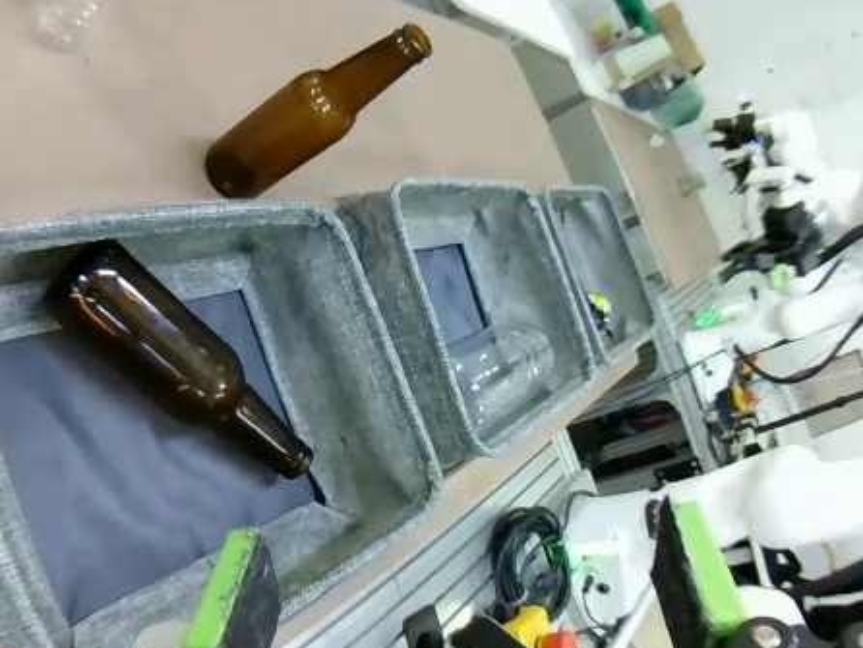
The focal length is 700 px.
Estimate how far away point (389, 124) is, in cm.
73.9
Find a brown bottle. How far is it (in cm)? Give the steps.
Position in the image: (308, 115)
Edge pixels: (296, 79), (339, 137)
Span in pixels = √((339 - 296)² + (137 - 79)²) = 72 px
Physical span ≈ 4.9 cm
Depth = focal length · physical span / span in pixels = 700 · 4.9 / 72 = 47.6 cm
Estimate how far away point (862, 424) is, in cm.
260.0
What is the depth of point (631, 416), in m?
2.338
